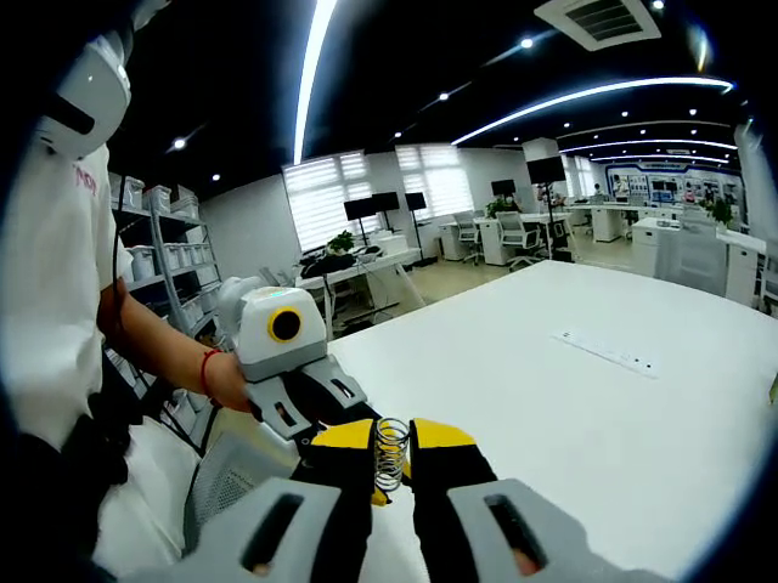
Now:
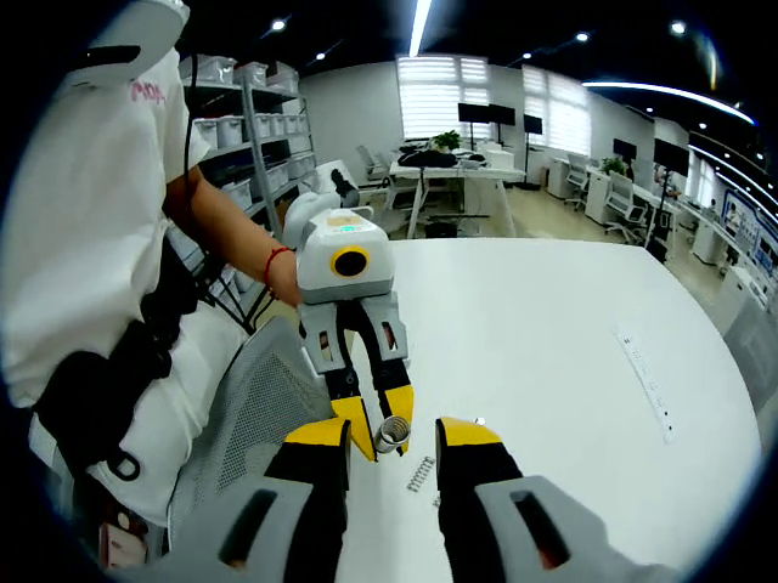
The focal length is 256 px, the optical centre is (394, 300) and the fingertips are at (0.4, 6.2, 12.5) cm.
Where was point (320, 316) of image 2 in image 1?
[269, 390]
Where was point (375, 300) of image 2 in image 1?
[316, 365]
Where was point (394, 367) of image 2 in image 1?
[359, 410]
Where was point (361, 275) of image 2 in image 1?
[298, 336]
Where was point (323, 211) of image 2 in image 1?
[250, 291]
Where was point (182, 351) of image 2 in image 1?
[137, 460]
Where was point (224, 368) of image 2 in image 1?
[186, 488]
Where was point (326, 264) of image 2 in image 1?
[264, 329]
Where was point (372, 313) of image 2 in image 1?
[318, 377]
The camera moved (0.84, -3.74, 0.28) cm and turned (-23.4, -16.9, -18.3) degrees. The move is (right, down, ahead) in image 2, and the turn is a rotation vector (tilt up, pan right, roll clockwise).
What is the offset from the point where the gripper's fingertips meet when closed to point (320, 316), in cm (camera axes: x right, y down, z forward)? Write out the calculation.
Same point in image 1: (269, 390)
Lens distortion: too large to triangulate
Estimated depth: about 19.7 cm
Right of the camera: about -5.9 cm
Down from the camera: about 1.2 cm
From the fingertips = (right, down, depth) - fingertips = (-5.9, 1.2, 19.7) - (0.4, 6.2, 12.5) = (-6.3, -5.0, 7.2) cm
If I closed now, would that point be between the fingertips? no
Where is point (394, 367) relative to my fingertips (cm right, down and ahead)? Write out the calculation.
Same point in image 1: (359, 410)
Lens distortion: too large to triangulate
Estimated depth: about 18.3 cm
Right of the camera = (x - centre x) * depth / focal length = (394 - 394) * 18.3 / 256 = 0.0 cm
Down from the camera = (y - centre y) * depth / focal length = (367 - 300) * 18.3 / 256 = 4.8 cm
From the fingertips = (right, down, depth) - fingertips = (0.0, 4.8, 18.3) - (0.4, 6.2, 12.5) = (-0.4, -1.4, 5.8) cm
If I closed now, would that point be between the fingertips? no
